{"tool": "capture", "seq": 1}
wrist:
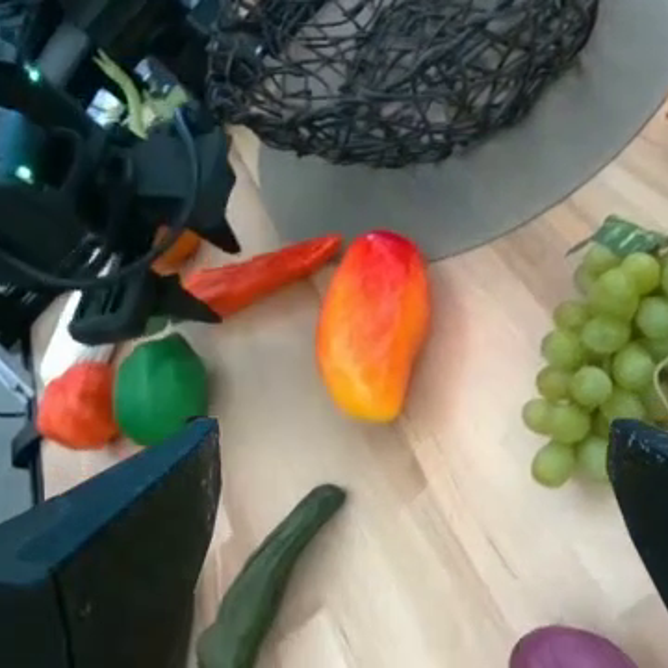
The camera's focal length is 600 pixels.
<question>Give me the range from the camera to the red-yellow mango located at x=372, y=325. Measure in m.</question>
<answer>0.339 meters</answer>
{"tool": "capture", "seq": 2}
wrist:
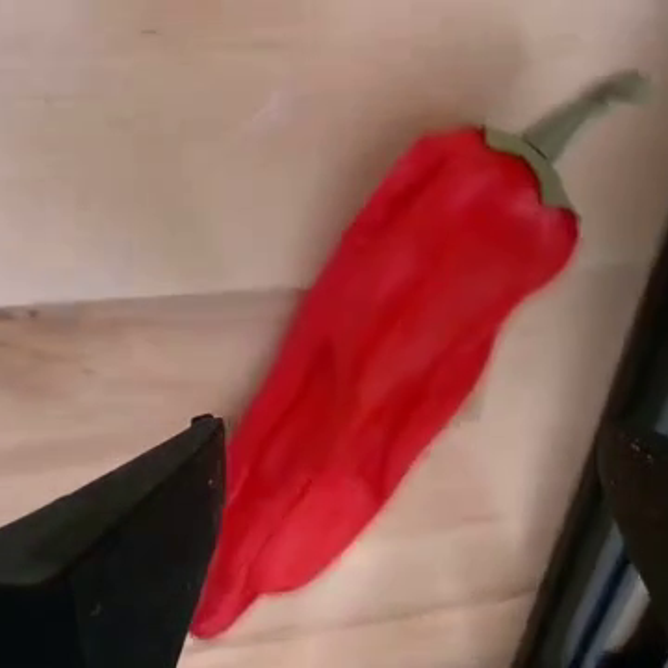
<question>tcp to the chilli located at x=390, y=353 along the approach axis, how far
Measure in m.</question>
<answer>0.005 meters</answer>
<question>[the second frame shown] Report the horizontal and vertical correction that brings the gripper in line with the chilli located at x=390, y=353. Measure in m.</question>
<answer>Left: 0.006 meters; up: 0.015 meters</answer>
